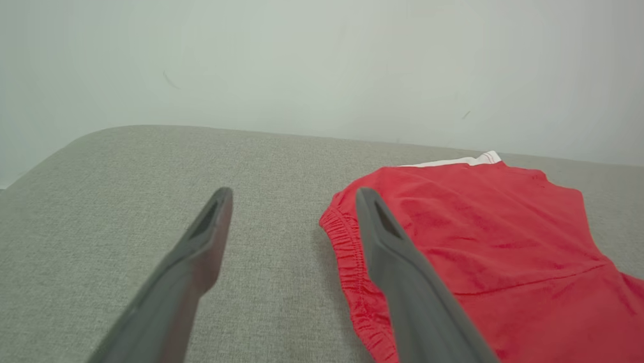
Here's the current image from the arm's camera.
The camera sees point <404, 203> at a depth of 9.8 inches.
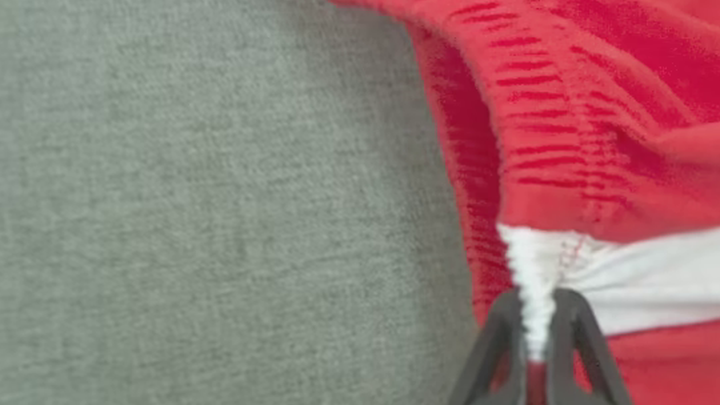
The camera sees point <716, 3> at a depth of 6.4 inches.
